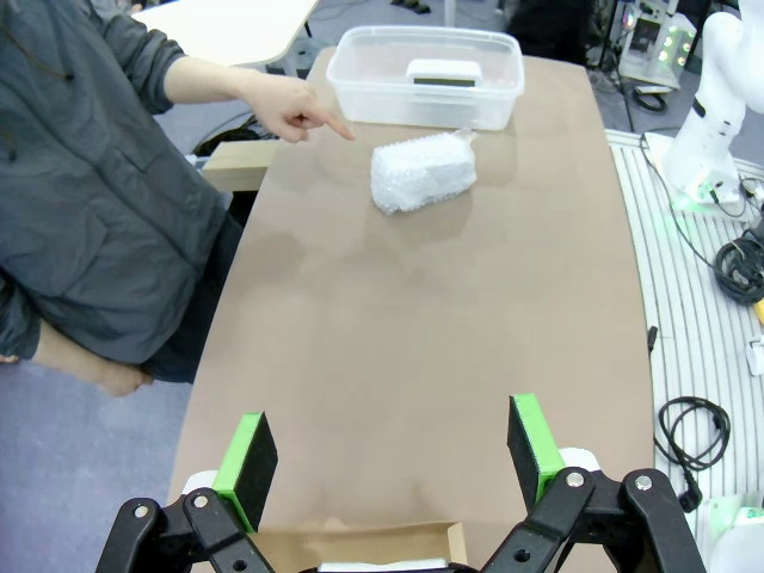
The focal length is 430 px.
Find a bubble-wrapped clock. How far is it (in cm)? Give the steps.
Position in the image: (421, 173)
Endpoints: (370, 184), (474, 160)
Size in pixels = sqrt((474 - 370)^2 + (184 - 160)^2) = 107 px
True size ≈ 15.2 cm
Distance = focal length * true size / size in pixels = 430 * 15.2 / 107 = 61.1 cm
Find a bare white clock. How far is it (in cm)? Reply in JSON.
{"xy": [444, 73], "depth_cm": 69.5}
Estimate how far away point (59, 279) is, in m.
0.49
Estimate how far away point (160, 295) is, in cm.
64.4
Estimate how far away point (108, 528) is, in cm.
123.7
